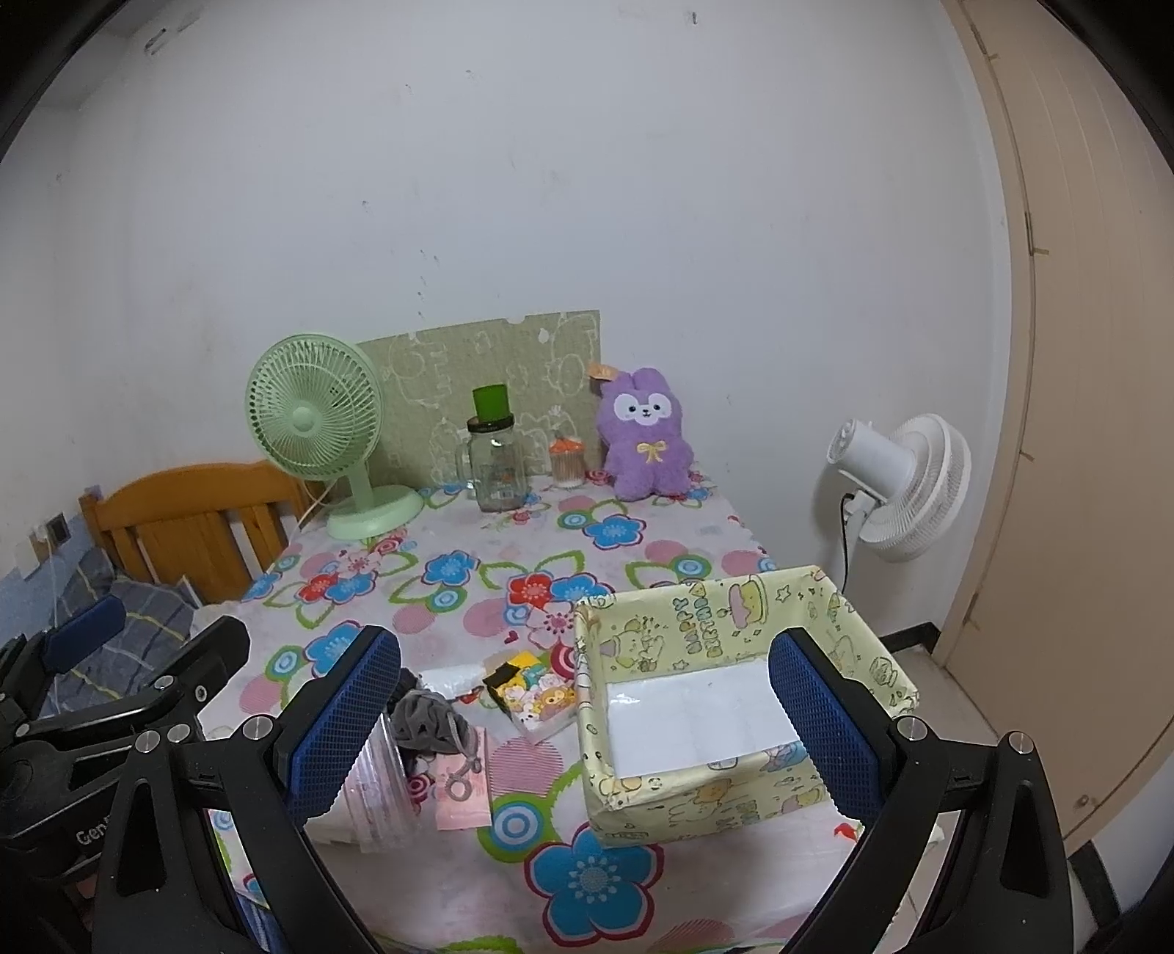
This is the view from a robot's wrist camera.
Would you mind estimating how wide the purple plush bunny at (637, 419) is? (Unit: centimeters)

Roughly 11.9 centimeters.

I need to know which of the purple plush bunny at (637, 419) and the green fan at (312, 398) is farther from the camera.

The farther one is the purple plush bunny.

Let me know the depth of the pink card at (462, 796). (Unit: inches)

10.0 inches from the camera.

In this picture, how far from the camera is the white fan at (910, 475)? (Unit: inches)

It's about 25.0 inches away.

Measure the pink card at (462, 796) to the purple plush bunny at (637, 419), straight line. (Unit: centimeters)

The distance is about 56.0 centimeters.

